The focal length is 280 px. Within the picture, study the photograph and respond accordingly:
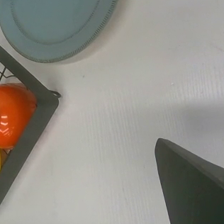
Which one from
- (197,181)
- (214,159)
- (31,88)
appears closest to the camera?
(197,181)

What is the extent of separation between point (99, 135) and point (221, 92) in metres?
0.170

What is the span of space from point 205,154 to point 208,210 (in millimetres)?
269

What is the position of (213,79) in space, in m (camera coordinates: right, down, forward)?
(0.118, -0.039, 0.342)

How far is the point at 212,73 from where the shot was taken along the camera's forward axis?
342mm

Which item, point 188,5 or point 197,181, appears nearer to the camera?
point 197,181

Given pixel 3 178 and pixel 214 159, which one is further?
pixel 3 178

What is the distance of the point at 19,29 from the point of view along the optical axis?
16.56 inches

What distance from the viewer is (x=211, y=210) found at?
0.092 meters

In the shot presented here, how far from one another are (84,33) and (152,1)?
0.096 metres

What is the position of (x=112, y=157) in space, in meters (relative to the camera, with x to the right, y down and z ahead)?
(0.000, 0.066, 0.401)

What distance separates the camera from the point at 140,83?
1.243 ft

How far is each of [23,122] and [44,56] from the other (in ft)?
0.340

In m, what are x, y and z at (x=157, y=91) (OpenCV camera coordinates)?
(0.058, -0.026, 0.370)

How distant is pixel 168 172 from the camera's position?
13.4 centimetres

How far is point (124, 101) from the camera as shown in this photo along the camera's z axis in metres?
0.390

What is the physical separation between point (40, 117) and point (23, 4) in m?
0.184

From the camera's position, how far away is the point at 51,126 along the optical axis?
44.4 centimetres

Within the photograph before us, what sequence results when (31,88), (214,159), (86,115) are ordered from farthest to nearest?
(86,115) > (31,88) > (214,159)

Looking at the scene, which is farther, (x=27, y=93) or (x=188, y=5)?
(x=27, y=93)

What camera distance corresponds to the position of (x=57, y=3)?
39.9cm

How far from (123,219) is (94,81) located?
0.203 m

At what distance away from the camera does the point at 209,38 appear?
342mm
